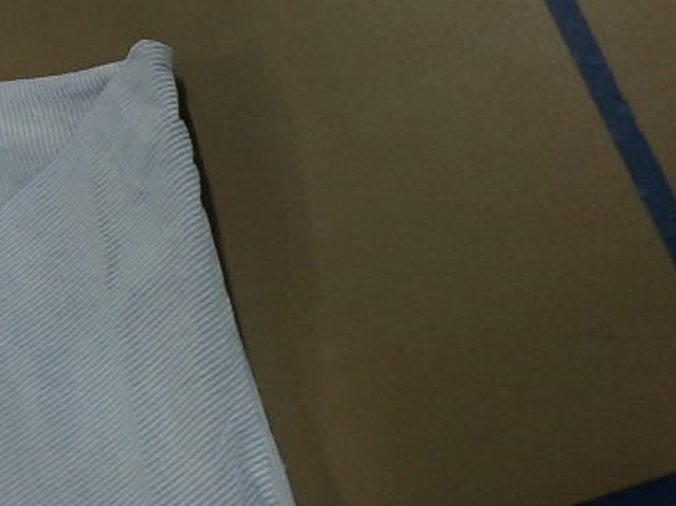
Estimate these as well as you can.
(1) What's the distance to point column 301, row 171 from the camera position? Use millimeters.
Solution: 337 mm
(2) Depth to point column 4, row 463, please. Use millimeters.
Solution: 345 mm
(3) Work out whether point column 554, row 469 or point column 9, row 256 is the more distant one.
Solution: Point column 9, row 256
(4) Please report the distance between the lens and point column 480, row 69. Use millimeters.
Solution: 325 mm
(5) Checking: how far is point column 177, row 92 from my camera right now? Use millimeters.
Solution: 359 mm
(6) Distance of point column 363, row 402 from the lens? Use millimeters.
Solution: 316 mm
